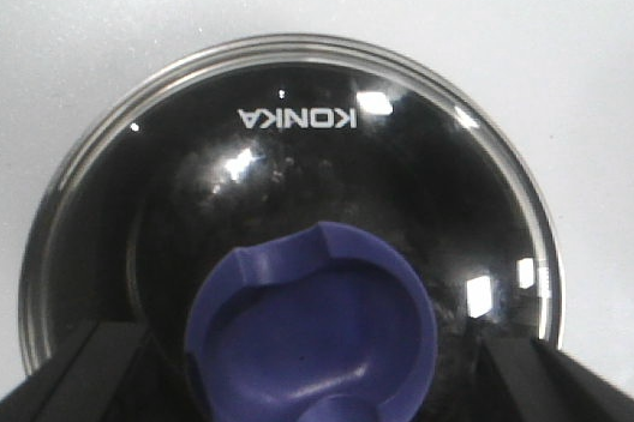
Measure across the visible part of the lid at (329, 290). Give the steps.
Real span ≈ 17.3 cm
Opposite edges: (21, 290), (560, 290)
Span in pixels = 560 - 21 = 539 px
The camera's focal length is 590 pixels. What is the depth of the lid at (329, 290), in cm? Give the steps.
Depth = focal length · real span / span in pixels = 590 · 17.3 / 539 = 18.9 cm
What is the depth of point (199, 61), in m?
0.185
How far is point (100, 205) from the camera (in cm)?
18.5
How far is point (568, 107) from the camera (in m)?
0.286
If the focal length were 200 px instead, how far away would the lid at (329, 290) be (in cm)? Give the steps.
Depth = focal length · real span / span in pixels = 200 · 17.3 / 539 = 6.4 cm
